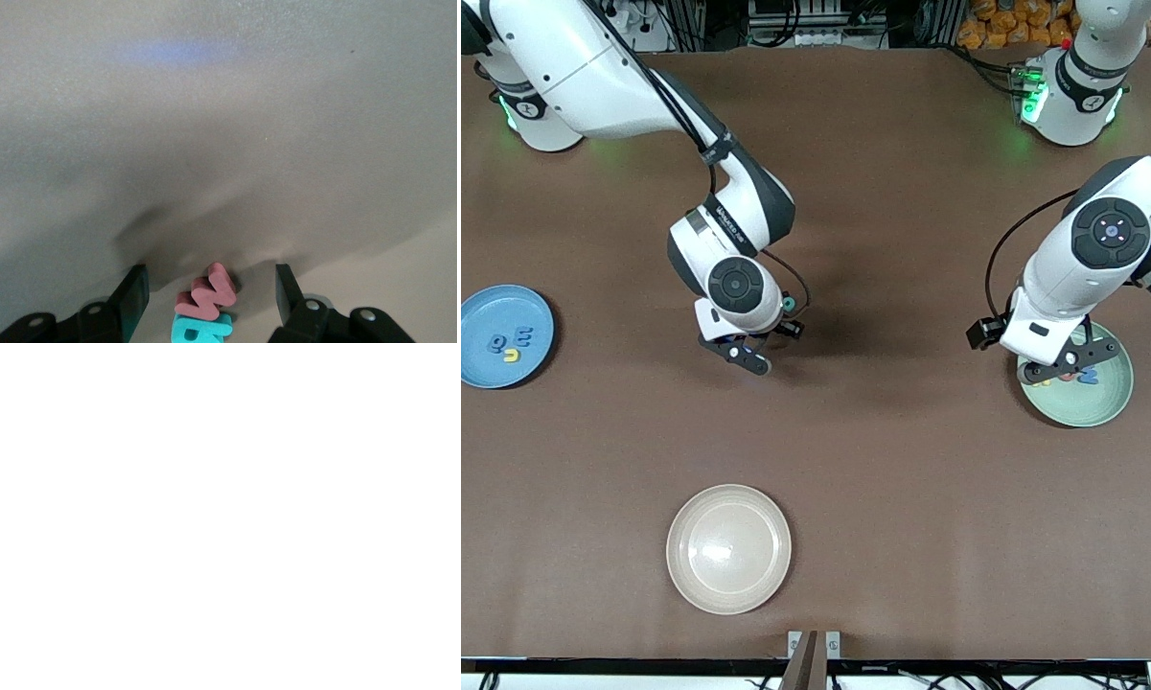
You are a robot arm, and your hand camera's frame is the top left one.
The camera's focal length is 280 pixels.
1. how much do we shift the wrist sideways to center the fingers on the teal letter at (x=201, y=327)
0.6 centimeters left
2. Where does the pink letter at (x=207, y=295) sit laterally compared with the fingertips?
0.2 centimeters left
